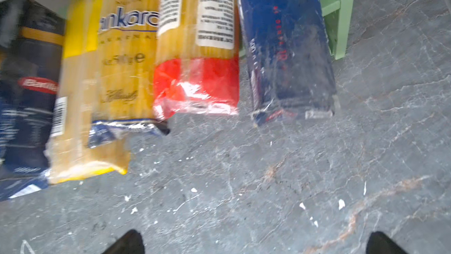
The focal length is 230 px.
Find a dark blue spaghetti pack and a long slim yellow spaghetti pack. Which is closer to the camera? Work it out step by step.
Dark blue spaghetti pack: at (289, 58), depth ≈ 17.1 cm
Long slim yellow spaghetti pack: at (77, 161), depth ≈ 22.3 cm
Comparison: 17.1 < 22.3
Closer: dark blue spaghetti pack
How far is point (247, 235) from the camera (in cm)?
30.8
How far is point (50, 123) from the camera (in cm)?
25.2
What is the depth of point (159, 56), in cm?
21.5
